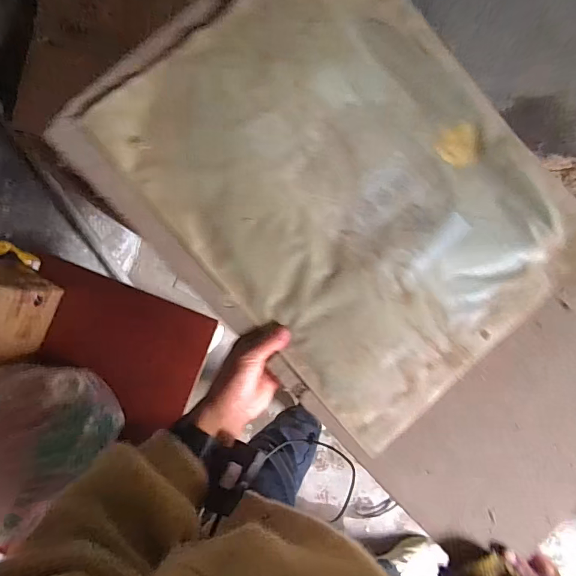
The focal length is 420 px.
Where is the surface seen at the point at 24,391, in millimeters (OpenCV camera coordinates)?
(-436, 173, 705)

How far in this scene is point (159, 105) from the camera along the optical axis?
19.25 inches

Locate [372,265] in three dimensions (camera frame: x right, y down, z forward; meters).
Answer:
(0.097, -0.025, 0.479)

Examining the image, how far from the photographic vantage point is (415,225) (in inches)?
19.25

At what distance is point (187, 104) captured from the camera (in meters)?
0.486

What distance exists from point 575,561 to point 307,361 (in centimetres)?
117.3

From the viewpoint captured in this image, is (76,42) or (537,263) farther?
(76,42)

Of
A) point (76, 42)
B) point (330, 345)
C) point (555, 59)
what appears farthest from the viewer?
point (76, 42)

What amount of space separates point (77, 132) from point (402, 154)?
0.372 meters

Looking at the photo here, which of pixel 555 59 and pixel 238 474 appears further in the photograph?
pixel 555 59

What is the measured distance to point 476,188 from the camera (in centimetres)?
49.8

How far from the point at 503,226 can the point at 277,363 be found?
0.313 meters

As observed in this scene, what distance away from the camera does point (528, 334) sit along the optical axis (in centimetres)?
48.9

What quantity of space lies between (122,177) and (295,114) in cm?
20.8

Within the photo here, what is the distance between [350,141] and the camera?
49.9 cm

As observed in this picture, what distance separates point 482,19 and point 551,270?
359 mm

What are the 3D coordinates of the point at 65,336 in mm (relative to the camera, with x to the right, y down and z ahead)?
(-448, 99, 863)

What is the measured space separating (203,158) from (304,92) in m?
0.140

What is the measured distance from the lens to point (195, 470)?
39.1 cm

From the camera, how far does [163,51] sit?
494 mm

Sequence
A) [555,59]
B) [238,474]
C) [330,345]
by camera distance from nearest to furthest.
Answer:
[238,474] → [330,345] → [555,59]

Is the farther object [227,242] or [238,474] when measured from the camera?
[227,242]

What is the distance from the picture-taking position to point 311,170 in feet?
1.607
